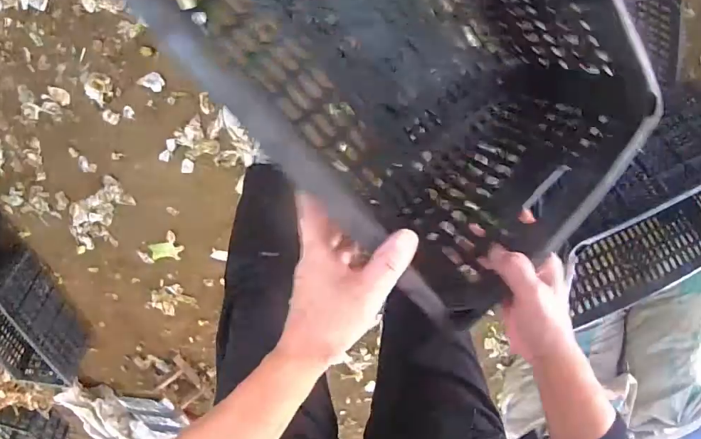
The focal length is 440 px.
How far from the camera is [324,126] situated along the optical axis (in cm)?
46.8

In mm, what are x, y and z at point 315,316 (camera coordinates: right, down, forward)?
(-23, 66, 294)

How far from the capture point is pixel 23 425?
5.653 feet

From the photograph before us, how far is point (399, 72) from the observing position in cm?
46.8

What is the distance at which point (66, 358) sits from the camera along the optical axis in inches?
46.13

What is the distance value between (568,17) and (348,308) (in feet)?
1.102

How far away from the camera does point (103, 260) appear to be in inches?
42.78

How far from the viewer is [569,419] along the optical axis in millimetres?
320

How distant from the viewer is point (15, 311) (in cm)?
97.8

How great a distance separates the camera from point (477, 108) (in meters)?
0.500

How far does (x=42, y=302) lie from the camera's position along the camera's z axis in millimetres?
1075

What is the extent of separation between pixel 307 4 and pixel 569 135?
304mm

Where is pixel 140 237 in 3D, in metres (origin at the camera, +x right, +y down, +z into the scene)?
(-0.543, 0.058, 1.049)

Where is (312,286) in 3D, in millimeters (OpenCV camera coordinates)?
(-26, 47, 304)

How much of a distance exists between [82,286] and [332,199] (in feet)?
3.420
